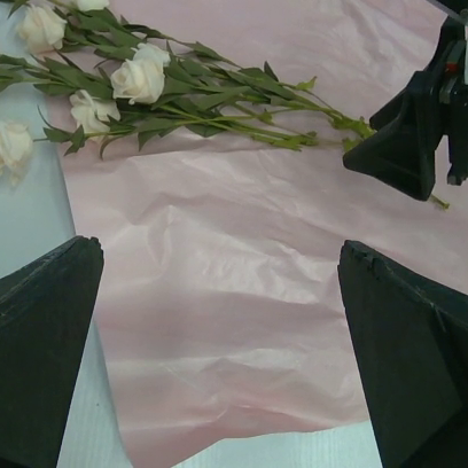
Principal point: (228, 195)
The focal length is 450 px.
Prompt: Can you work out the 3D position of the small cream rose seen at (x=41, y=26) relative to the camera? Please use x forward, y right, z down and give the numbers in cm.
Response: (39.3, -16.4, -14.8)

